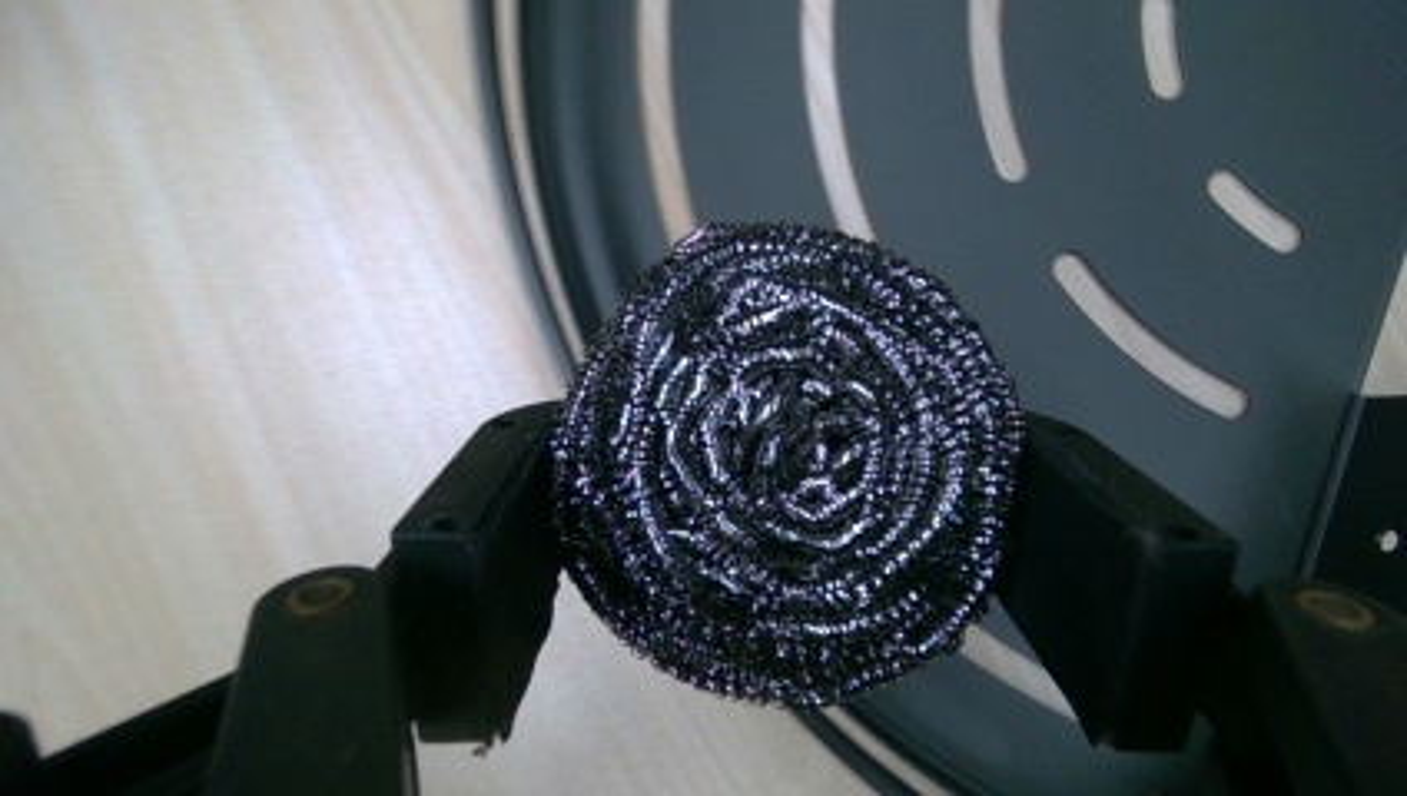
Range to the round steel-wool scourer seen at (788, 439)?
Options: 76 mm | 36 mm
76 mm
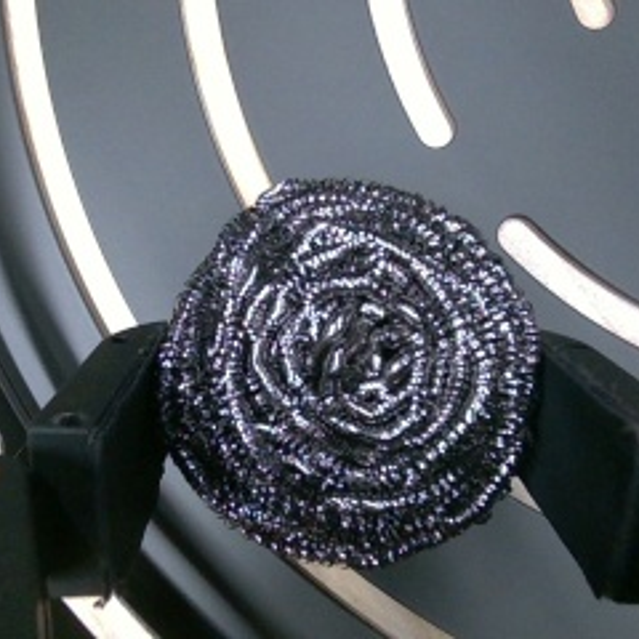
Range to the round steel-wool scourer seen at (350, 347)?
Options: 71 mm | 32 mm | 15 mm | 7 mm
71 mm
